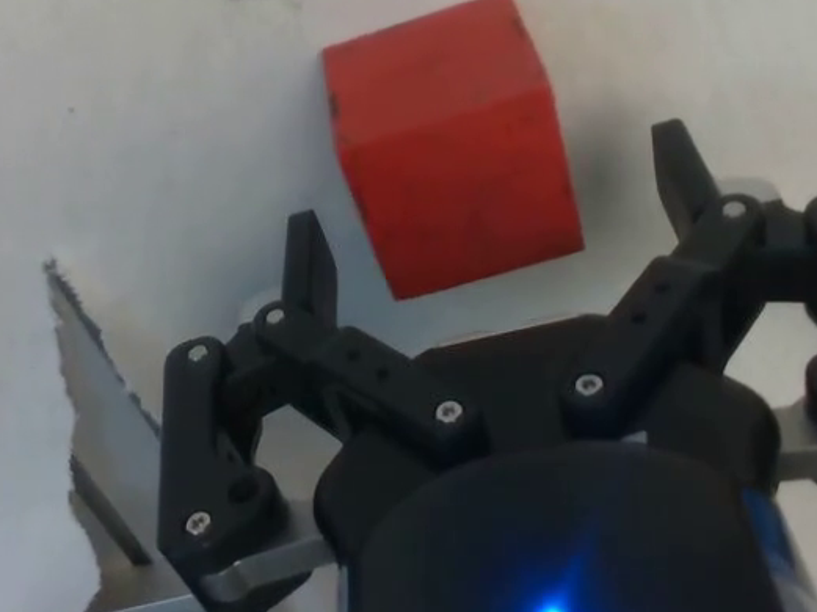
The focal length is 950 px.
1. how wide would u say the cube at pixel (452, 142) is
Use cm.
4.8cm
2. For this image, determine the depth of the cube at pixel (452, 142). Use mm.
208mm
